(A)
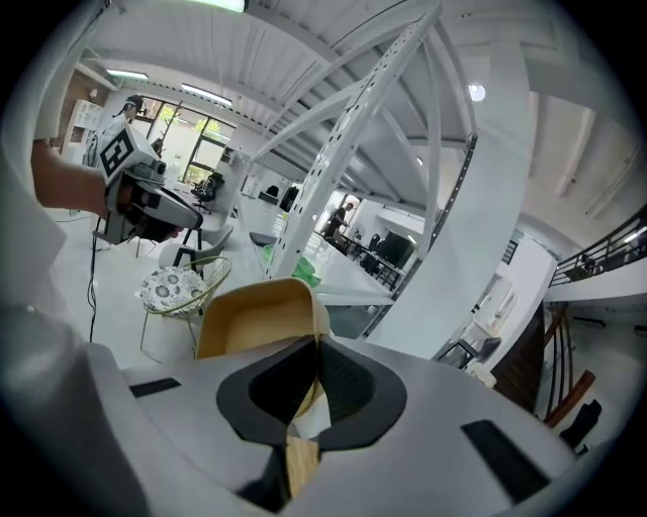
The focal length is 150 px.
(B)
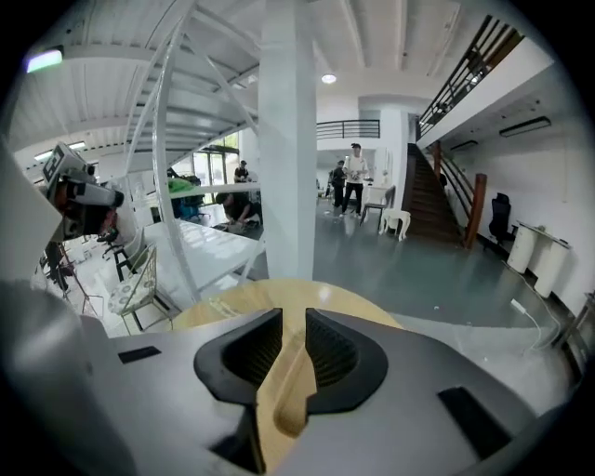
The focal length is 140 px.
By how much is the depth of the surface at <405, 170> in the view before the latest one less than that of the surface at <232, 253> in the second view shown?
39.8 cm
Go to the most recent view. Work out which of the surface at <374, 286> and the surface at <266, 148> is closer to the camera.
the surface at <266, 148>
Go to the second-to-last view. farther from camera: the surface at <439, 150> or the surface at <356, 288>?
the surface at <356, 288>
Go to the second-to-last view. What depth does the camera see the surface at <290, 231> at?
22.6 cm
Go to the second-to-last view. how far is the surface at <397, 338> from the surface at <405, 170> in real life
56.8 cm
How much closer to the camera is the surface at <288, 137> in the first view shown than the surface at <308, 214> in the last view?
21.8 cm
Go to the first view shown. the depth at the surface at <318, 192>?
20.1 cm
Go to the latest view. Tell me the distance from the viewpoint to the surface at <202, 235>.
106.0 cm
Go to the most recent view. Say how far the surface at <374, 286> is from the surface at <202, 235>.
154.7 cm
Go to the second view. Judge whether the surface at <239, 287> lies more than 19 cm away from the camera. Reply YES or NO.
YES
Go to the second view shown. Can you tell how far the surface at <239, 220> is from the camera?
218.9 cm
